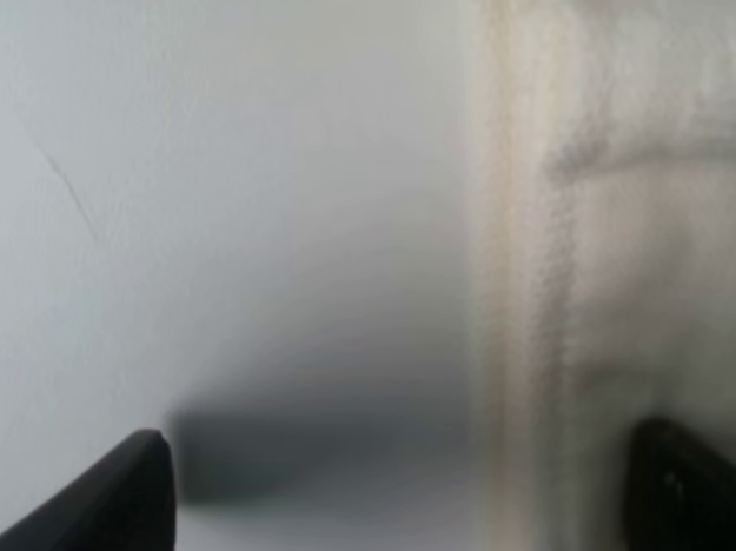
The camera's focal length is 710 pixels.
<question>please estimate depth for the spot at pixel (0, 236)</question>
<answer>From the lens, the spot at pixel (0, 236) is about 4.5 inches away.</answer>
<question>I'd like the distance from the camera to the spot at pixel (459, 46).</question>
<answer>The spot at pixel (459, 46) is at a depth of 4.1 inches.</answer>
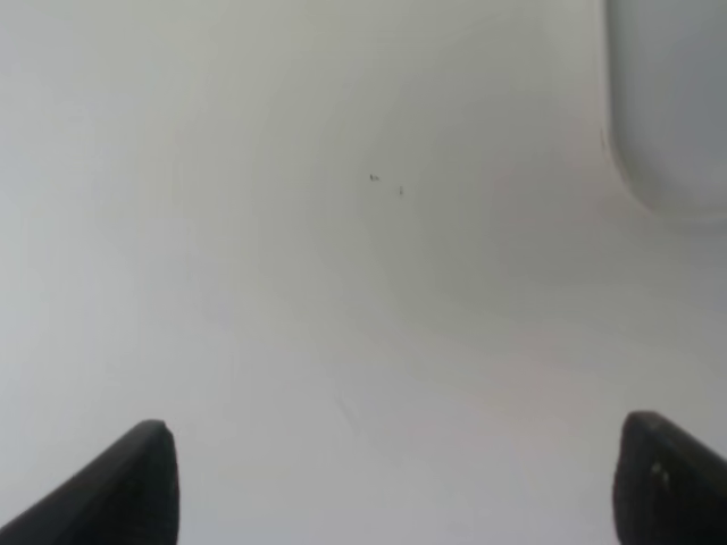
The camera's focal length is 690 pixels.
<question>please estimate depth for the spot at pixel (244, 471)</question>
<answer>From the lens, the spot at pixel (244, 471) is about 8.3 inches away.</answer>
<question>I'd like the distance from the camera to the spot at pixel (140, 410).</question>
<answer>The spot at pixel (140, 410) is at a depth of 7.9 inches.</answer>
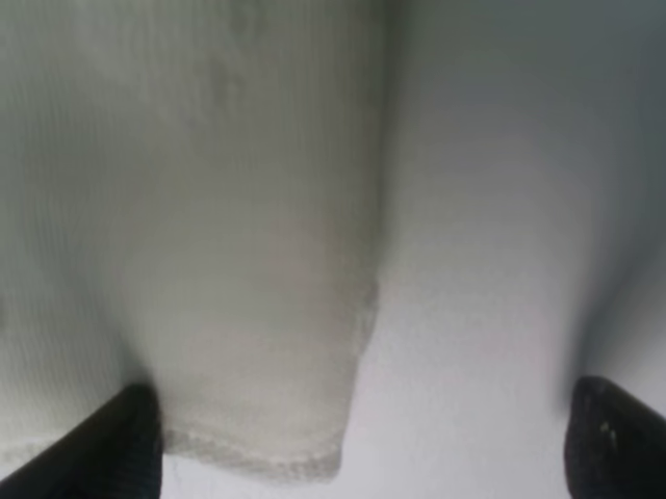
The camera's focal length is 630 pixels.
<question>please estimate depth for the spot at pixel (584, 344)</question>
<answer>From the lens, the spot at pixel (584, 344) is about 4.9 inches away.</answer>
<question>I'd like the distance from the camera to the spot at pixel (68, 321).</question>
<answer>The spot at pixel (68, 321) is at a depth of 4.7 inches.</answer>
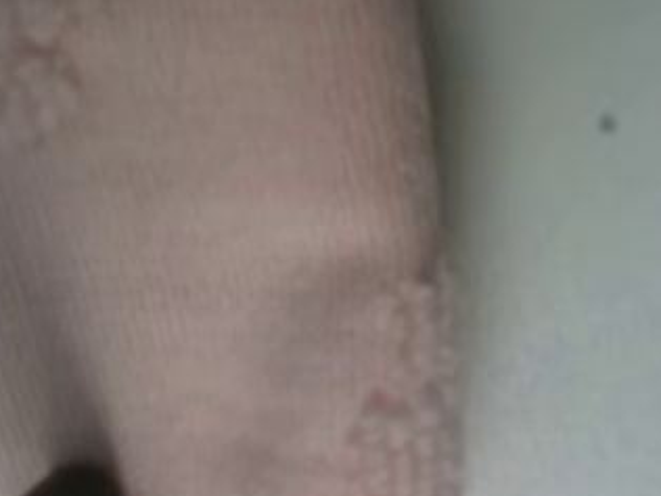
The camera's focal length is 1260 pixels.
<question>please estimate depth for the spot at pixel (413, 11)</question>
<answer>From the lens, the spot at pixel (413, 11) is about 4.0 inches away.</answer>
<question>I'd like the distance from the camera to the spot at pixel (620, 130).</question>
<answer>The spot at pixel (620, 130) is at a depth of 4.4 inches.</answer>
